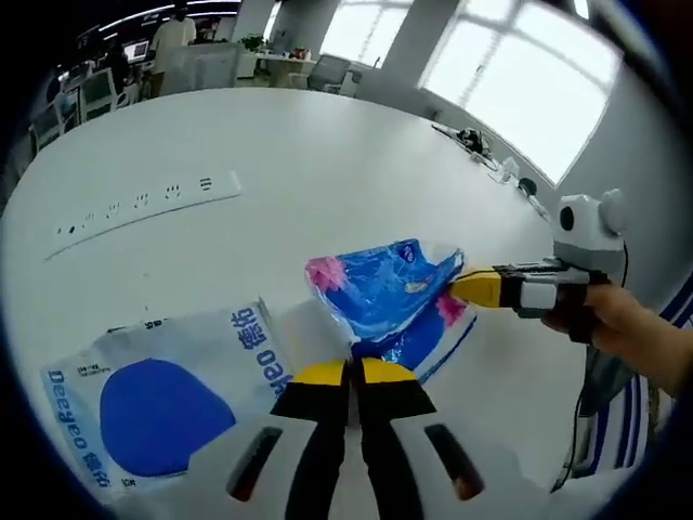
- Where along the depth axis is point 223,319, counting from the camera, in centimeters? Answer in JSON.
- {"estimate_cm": 12.3}
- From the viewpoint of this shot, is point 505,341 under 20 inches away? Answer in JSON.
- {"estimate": true}
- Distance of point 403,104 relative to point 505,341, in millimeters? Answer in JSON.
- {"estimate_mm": 2715}
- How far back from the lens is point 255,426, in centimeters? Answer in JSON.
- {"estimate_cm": 5.2}
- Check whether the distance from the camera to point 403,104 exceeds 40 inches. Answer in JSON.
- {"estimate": true}
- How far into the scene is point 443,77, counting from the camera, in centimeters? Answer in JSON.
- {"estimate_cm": 171.3}
